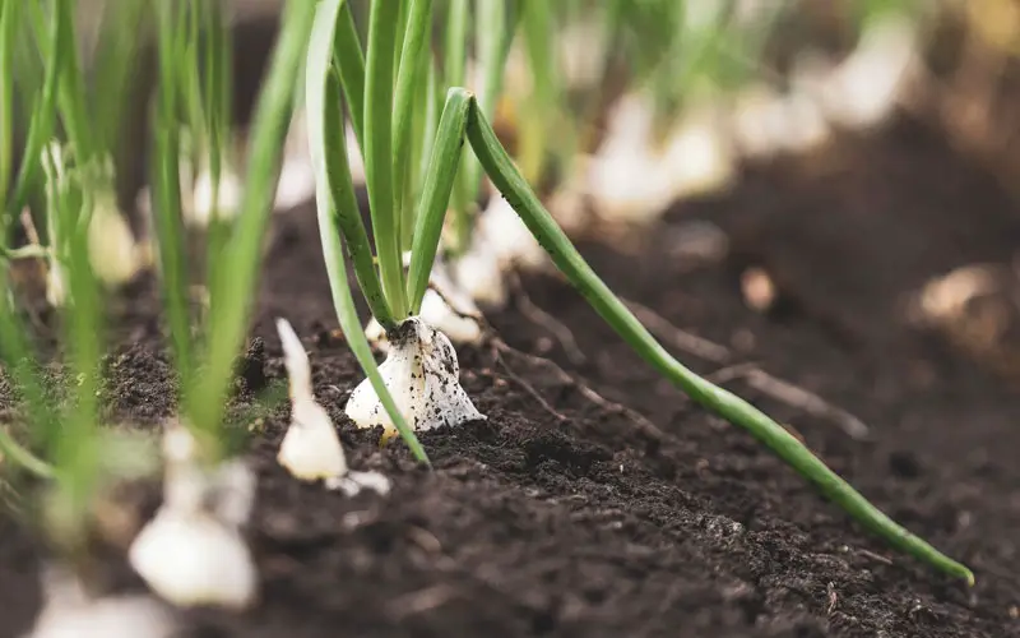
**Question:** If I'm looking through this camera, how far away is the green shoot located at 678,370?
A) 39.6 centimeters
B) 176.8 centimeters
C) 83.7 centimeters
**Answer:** A

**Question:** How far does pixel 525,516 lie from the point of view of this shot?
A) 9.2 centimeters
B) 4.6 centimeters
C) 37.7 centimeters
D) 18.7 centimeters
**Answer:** C

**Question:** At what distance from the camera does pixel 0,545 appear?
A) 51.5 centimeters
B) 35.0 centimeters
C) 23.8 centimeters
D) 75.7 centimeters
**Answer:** B

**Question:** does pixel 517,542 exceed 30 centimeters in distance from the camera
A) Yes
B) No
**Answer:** A

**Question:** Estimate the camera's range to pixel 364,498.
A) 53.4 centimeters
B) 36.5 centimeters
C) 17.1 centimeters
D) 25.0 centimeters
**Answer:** B

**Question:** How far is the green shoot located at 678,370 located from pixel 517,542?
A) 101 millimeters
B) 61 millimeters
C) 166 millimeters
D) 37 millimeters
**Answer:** B

